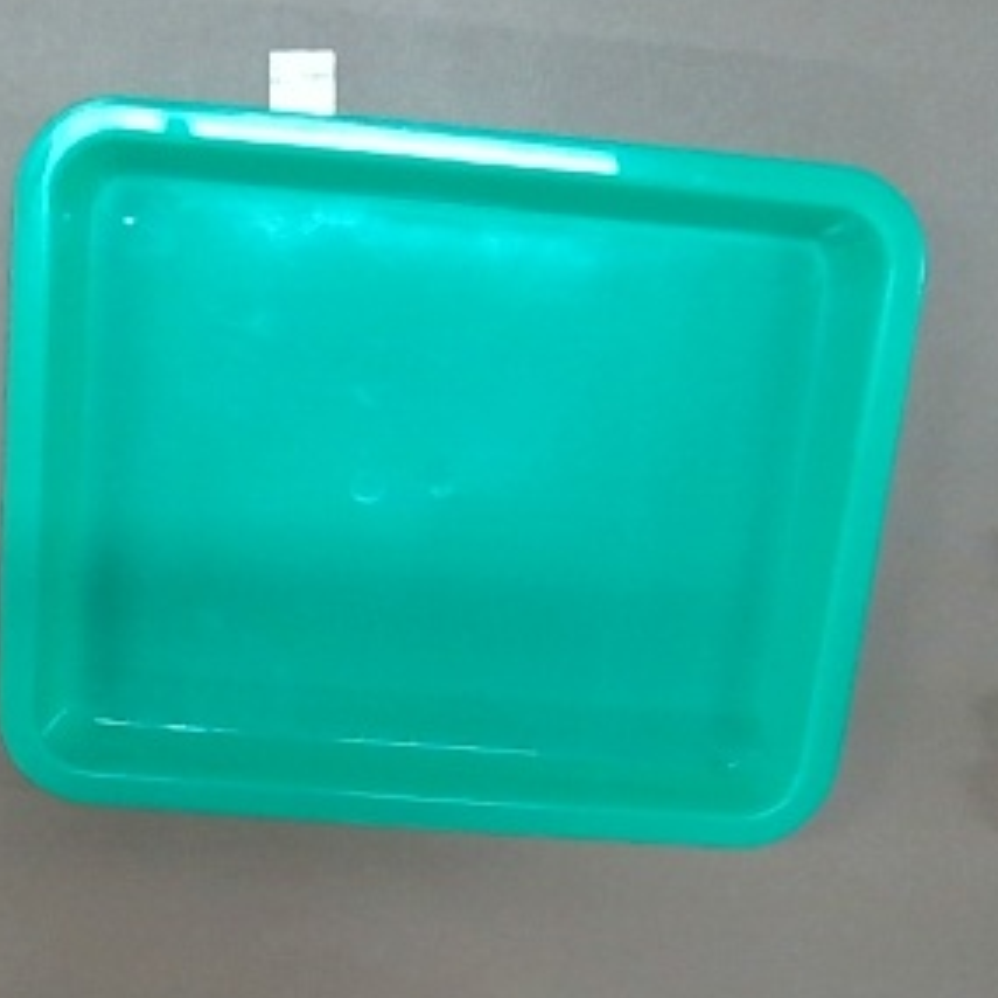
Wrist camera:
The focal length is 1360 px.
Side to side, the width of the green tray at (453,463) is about 328 millimetres.
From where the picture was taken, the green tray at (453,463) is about 530 millimetres away.
